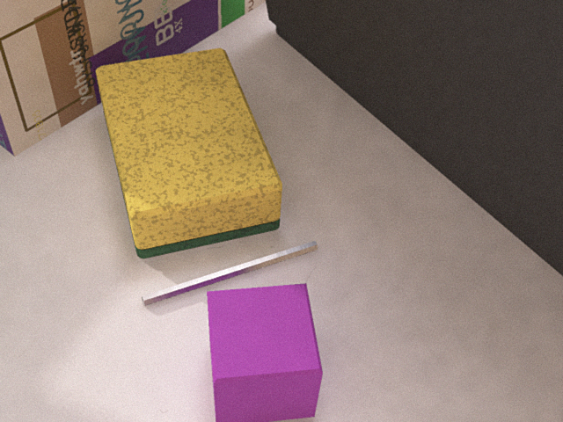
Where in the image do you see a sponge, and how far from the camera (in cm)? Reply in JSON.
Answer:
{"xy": [187, 152], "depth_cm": 32.0}

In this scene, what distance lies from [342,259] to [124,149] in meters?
0.109

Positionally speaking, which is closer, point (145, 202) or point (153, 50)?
point (145, 202)

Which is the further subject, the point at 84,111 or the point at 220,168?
the point at 84,111

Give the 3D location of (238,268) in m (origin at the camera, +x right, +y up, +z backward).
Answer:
(-0.019, -0.025, -0.313)

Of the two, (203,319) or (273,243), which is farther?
(273,243)

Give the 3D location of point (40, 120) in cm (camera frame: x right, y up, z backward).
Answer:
(-11.9, 4.5, -35.5)

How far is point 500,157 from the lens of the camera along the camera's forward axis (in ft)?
1.009

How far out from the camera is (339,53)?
0.375 metres

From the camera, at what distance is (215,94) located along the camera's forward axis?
0.346 meters

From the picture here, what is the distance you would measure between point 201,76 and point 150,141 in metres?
0.050

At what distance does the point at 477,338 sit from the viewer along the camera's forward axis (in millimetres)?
300

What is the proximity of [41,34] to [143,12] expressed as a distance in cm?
6.2

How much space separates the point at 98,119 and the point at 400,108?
15.6 cm

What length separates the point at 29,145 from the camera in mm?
358

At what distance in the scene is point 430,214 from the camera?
0.344m

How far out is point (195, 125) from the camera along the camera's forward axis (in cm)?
33.2

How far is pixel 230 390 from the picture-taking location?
0.813 feet
